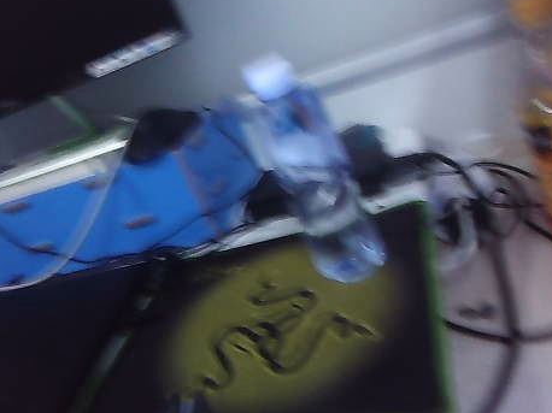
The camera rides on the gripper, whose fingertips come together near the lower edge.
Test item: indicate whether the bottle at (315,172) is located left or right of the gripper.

right

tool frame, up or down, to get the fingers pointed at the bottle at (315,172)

Down

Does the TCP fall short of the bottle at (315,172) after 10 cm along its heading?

Yes

